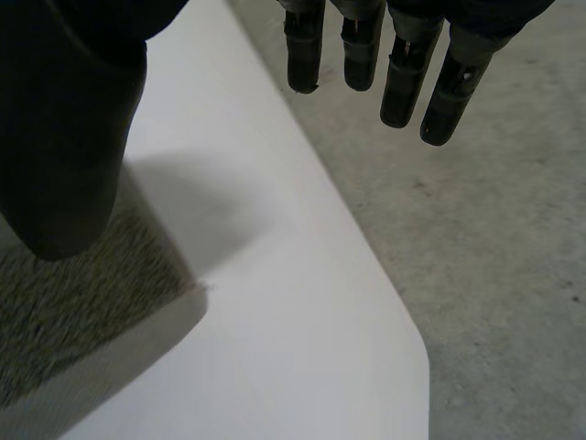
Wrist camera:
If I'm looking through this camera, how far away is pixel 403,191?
51.3cm
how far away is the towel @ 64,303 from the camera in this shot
16.2cm
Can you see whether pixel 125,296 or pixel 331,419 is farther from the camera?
pixel 331,419
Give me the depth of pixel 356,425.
30.2cm
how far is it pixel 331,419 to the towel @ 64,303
21.3cm
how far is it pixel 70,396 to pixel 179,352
5.6cm
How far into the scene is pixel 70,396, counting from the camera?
14.7cm
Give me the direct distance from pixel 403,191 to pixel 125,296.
41.6cm
